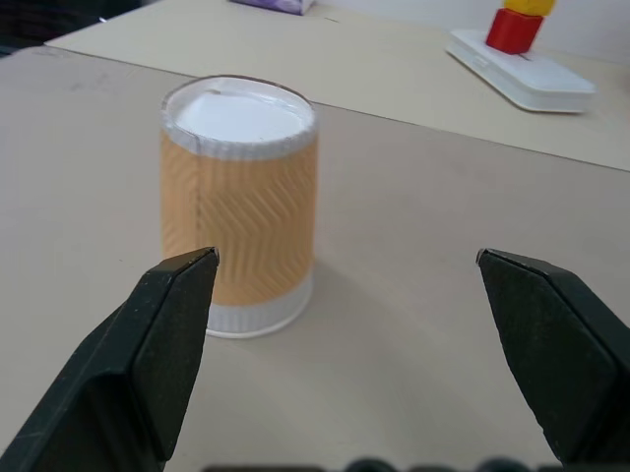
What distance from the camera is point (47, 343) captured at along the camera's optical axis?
0.15 metres

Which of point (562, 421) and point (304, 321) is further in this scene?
point (304, 321)

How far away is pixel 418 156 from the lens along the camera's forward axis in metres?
0.31

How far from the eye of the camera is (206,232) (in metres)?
0.15

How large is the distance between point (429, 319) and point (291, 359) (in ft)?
0.23

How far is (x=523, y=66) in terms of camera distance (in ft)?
1.45

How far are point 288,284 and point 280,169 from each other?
5.7 centimetres

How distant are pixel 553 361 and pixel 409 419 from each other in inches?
3.55

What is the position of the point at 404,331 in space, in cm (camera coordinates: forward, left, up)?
(18.1, -4.2, -4.4)

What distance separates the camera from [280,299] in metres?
0.17

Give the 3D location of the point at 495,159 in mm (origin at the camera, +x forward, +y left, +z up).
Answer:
(325, -152, 66)

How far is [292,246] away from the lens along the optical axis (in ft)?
0.54

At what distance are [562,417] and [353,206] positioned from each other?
0.19 meters

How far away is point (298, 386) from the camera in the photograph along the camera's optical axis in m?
0.15

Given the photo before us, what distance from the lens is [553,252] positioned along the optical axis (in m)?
0.24

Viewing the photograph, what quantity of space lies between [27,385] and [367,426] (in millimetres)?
127

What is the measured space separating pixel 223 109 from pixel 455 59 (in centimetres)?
50.5

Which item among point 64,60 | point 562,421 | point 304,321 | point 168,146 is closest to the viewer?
point 562,421

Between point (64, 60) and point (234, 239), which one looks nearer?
point (234, 239)

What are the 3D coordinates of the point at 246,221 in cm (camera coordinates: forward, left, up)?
(14.4, 2.5, 0.6)

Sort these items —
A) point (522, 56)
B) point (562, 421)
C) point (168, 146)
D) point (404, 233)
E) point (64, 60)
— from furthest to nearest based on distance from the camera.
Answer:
point (522, 56), point (64, 60), point (404, 233), point (168, 146), point (562, 421)

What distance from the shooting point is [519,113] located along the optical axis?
0.41 m

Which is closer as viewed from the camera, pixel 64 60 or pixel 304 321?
pixel 304 321
